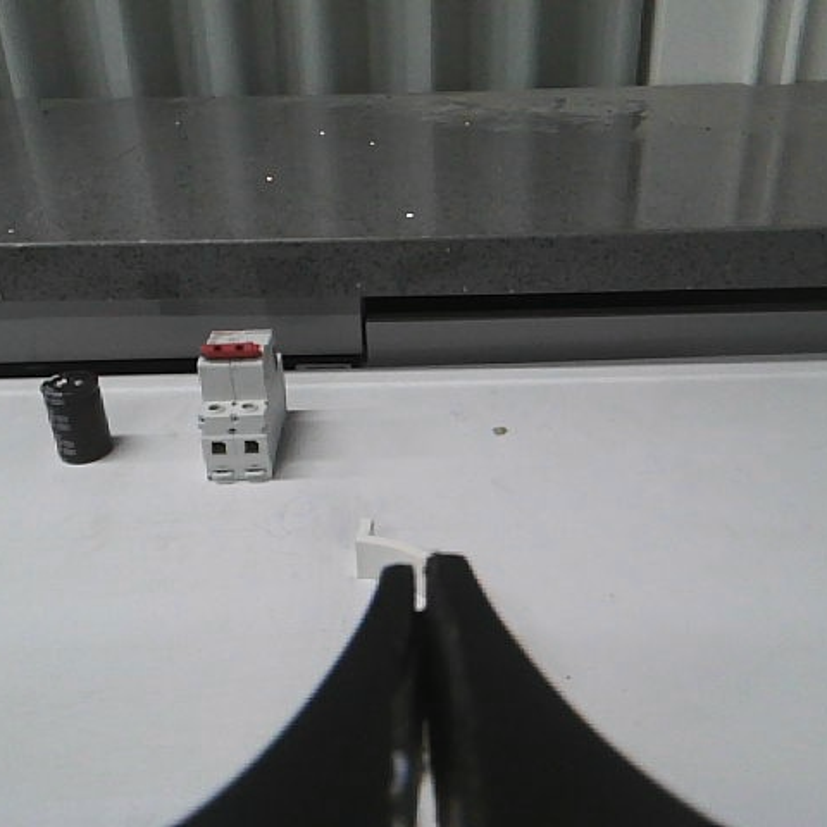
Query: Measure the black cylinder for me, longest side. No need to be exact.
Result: 5 cm
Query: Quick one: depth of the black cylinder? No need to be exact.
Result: 47 cm
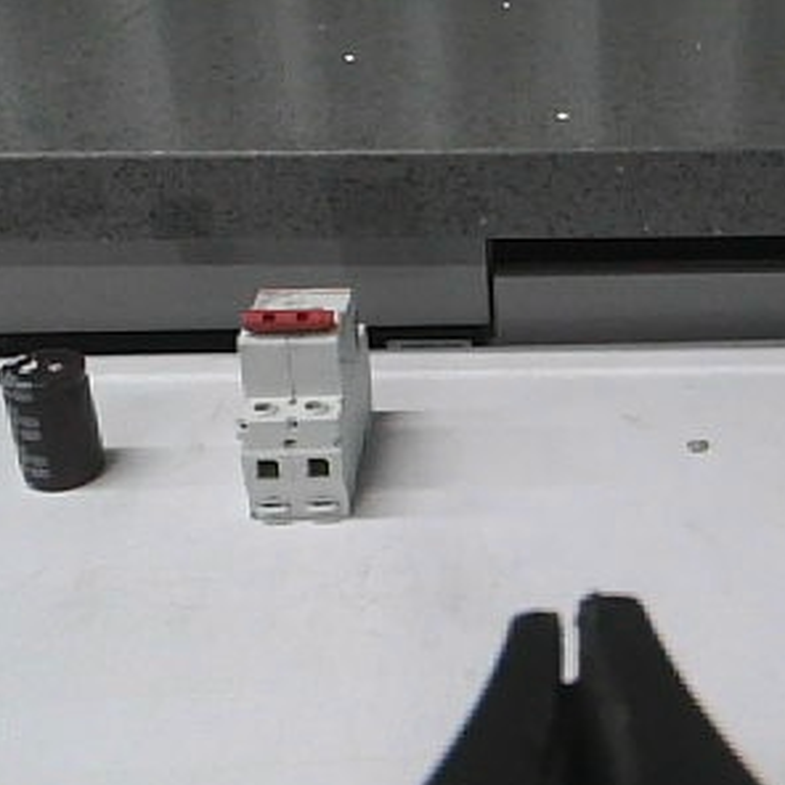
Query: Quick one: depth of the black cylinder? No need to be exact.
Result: 47 cm
